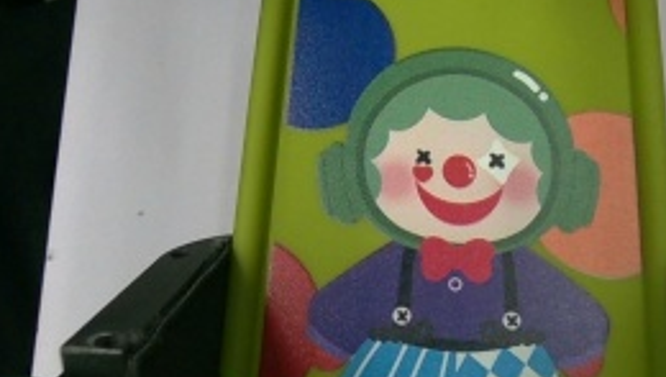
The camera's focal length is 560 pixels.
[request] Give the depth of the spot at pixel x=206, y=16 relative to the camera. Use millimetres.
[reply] 240 mm.
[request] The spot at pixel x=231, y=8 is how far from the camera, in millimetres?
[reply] 240 mm.
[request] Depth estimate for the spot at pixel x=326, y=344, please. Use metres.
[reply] 0.078 m.
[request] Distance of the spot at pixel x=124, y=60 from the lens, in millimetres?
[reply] 237 mm.
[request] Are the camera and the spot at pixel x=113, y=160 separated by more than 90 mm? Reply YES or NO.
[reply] YES.
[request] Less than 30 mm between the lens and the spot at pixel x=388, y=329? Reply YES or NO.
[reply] NO.
